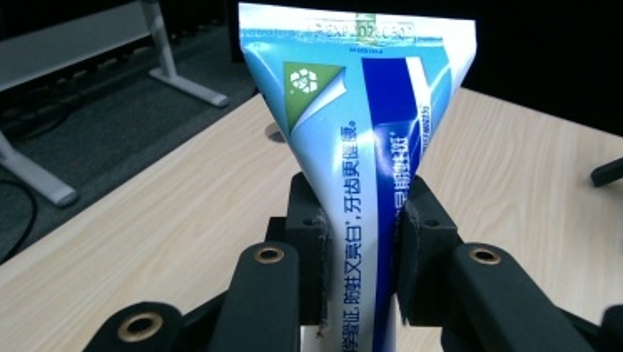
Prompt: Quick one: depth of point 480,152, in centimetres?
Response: 45.0 centimetres

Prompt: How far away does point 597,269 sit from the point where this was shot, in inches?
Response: 13.0 inches

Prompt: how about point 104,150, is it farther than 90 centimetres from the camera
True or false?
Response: True

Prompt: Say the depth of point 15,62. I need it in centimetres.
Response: 131.9 centimetres

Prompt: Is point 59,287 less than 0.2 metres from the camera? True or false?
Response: False

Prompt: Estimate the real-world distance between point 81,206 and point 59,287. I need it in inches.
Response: 42.4 inches

